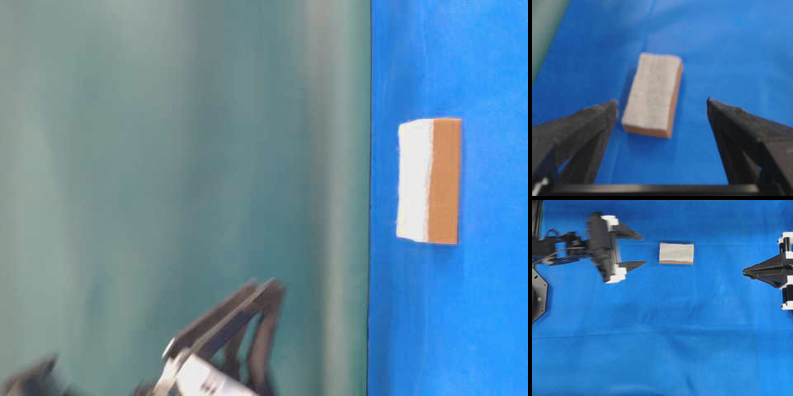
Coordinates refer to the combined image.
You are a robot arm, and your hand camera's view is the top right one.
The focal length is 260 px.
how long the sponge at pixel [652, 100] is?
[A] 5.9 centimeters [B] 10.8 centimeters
[B]
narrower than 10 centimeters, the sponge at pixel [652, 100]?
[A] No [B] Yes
[B]
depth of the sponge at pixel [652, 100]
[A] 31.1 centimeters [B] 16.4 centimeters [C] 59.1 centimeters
[A]
